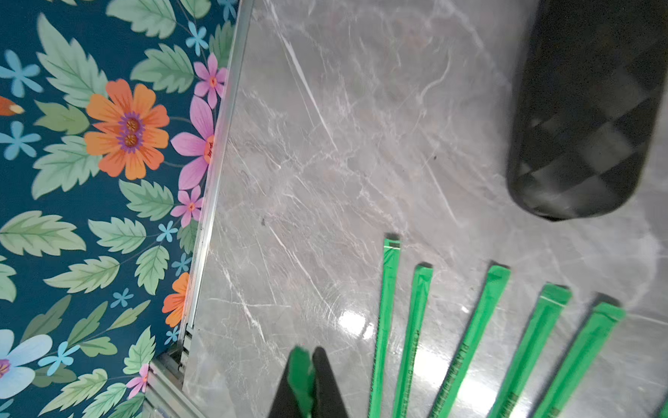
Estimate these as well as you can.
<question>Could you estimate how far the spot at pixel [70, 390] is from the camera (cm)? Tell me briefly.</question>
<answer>The spot at pixel [70, 390] lies at roughly 29.9 centimeters from the camera.</answer>
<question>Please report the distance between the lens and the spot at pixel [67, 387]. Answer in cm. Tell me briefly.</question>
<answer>The distance between the lens and the spot at pixel [67, 387] is 29.6 centimeters.</answer>
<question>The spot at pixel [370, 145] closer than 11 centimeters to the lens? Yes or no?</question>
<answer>no</answer>
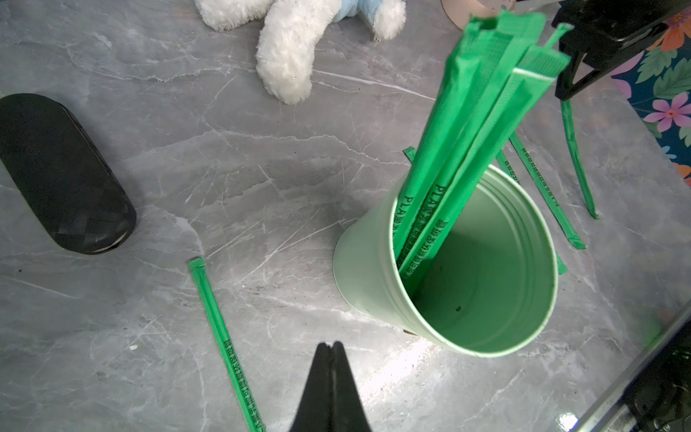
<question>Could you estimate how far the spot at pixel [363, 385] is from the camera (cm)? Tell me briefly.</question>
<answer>The spot at pixel [363, 385] lies at roughly 24.8 centimeters from the camera.</answer>
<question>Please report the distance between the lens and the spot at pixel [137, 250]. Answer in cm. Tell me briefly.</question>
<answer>The distance between the lens and the spot at pixel [137, 250] is 24.1 centimeters.</answer>
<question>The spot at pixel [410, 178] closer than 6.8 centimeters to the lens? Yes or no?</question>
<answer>no</answer>
